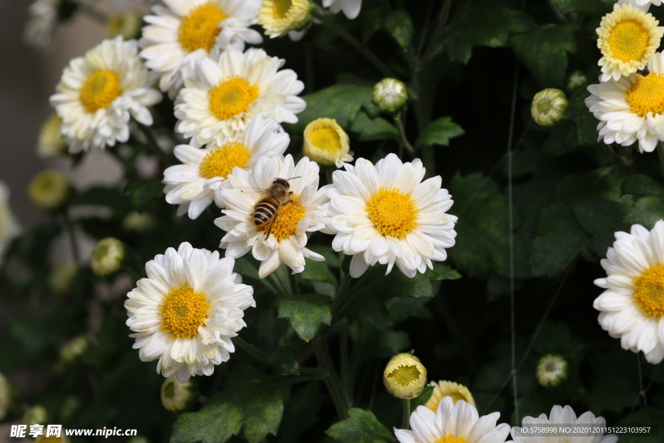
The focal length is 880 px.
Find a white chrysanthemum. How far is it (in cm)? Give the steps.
Position in the image: (187, 311)
Edges: (166, 377), (207, 250)
Size in pixels = √((207 − 166)² + (377 − 250)²) = 133 px
True size ≈ 3.3 cm
Distance from the camera = focal length × true size / size in pixels = 880 × 3.3 / 133 = 21.8 cm
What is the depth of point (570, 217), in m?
0.239
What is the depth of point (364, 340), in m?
0.263
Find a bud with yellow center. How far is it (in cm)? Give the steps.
Position in the image: (448, 392)
Edges: (431, 394), (471, 394)
Size in pixels = 471 − 431 = 40 px
True size ≈ 1.1 cm
Distance from the camera = focal length × true size / size in pixels = 880 × 1.1 / 40 = 24.2 cm
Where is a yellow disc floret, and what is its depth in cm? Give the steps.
Position in the image: (183, 311)
Edges: (176, 337), (189, 285)
Size in pixels = √((189 − 176)² + (337 − 285)²) = 54 px
True size ≈ 1.3 cm
Distance from the camera = focal length × true size / size in pixels = 880 × 1.3 / 54 = 21.2 cm
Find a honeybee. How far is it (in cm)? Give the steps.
Position in the image: (272, 203)
Edges: (257, 227), (292, 176)
Size in pixels = √((292 − 257)² + (227 − 176)²) = 62 px
True size ≈ 1.5 cm
Distance from the camera = focal length × true size / size in pixels = 880 × 1.5 / 62 = 21.3 cm
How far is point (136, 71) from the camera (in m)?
0.274
